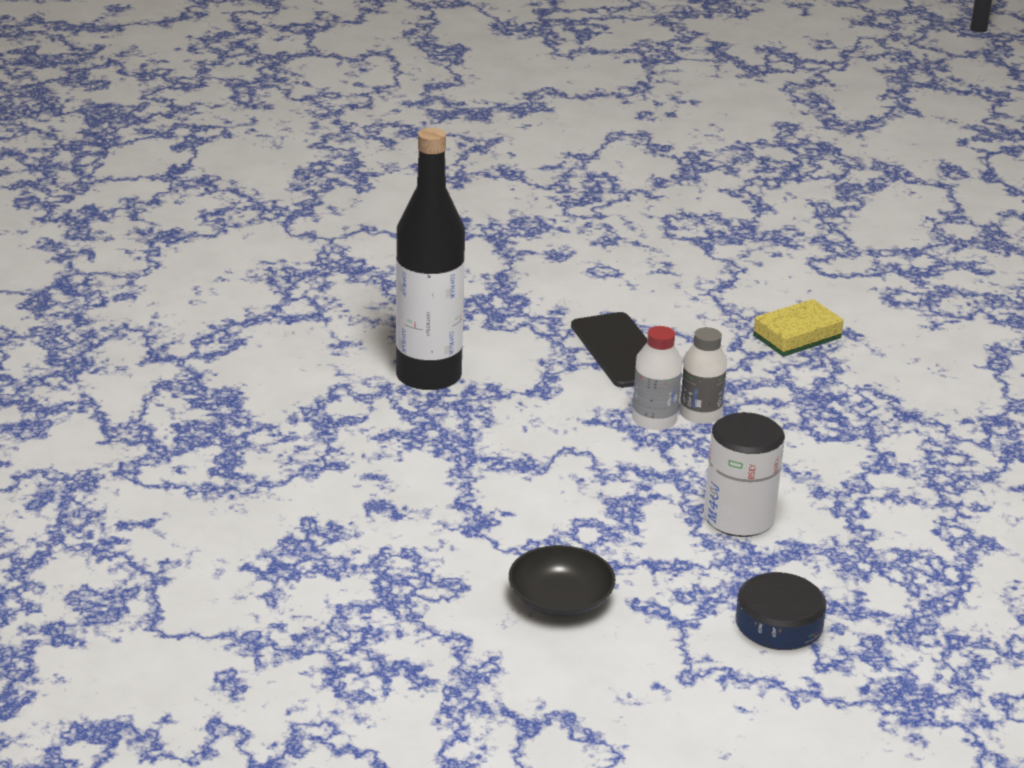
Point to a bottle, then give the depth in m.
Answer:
[430, 276], 2.275 m

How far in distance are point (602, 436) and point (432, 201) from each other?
318 mm

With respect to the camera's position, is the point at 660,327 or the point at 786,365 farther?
the point at 786,365

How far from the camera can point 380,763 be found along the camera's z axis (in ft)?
5.99

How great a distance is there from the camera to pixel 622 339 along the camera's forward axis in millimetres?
2447

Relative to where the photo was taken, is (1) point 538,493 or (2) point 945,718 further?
(1) point 538,493

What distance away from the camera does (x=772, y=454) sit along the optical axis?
208.1 cm

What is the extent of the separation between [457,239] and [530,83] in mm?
879

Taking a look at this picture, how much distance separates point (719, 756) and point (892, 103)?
4.872 feet

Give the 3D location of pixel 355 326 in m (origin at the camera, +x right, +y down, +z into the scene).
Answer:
(-0.186, -0.068, 2.468)

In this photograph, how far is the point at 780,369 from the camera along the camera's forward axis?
2.42m

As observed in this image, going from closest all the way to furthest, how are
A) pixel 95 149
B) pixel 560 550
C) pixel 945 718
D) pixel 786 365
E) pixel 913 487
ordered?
1. pixel 945 718
2. pixel 560 550
3. pixel 913 487
4. pixel 786 365
5. pixel 95 149

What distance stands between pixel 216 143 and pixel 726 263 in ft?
2.46

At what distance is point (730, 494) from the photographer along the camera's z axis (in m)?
2.10

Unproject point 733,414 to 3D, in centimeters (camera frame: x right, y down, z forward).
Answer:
(22.7, 3.1, 212.5)

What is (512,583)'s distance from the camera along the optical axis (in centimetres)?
201.1

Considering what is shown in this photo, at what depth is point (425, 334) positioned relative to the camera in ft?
7.59

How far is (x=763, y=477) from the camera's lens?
2091mm
